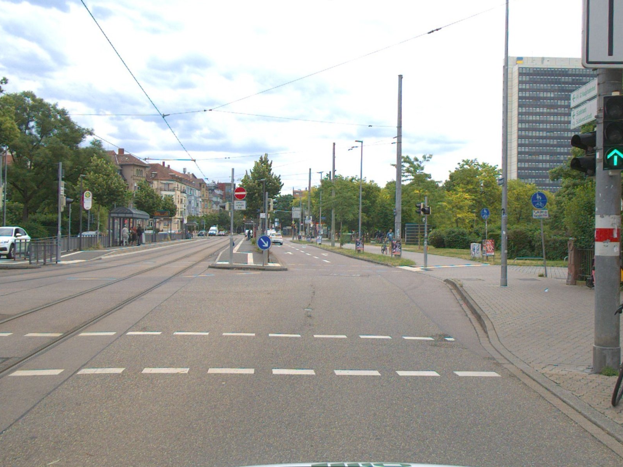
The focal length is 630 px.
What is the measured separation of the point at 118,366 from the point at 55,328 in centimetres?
348

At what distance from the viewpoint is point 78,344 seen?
8.65 meters

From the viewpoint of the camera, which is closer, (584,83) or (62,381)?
(62,381)

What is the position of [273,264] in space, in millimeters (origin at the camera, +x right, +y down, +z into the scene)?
(-1907, 1525, 32027)

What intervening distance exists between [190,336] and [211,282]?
35.5 ft

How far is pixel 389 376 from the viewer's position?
691cm

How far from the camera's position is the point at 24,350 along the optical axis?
8290mm

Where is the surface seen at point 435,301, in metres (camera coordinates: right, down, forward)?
(3.13, 1.63, 15.79)

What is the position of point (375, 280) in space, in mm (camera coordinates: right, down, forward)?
(2404, 1669, 23640)

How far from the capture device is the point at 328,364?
755cm

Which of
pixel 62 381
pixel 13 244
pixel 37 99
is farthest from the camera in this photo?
pixel 37 99

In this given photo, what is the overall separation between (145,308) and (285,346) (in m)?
5.06

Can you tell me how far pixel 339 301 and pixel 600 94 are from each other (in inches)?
335

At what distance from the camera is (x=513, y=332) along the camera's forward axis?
1014 cm

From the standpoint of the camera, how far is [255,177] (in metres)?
44.5

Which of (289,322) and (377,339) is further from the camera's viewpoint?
(289,322)

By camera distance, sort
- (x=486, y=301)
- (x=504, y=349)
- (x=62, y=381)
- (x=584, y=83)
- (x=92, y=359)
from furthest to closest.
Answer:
1. (x=486, y=301)
2. (x=504, y=349)
3. (x=92, y=359)
4. (x=584, y=83)
5. (x=62, y=381)

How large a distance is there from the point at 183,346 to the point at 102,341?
1.29 metres

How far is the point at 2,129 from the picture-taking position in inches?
1641

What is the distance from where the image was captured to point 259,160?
44.9m

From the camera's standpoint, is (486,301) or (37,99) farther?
(37,99)

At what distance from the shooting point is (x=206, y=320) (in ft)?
36.8

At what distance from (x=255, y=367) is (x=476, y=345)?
3.66 m
